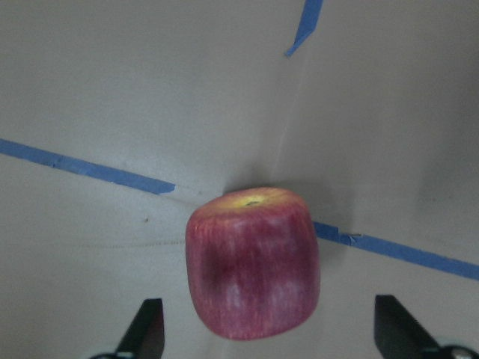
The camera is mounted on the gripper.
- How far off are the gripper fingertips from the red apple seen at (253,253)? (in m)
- 0.025 m away.
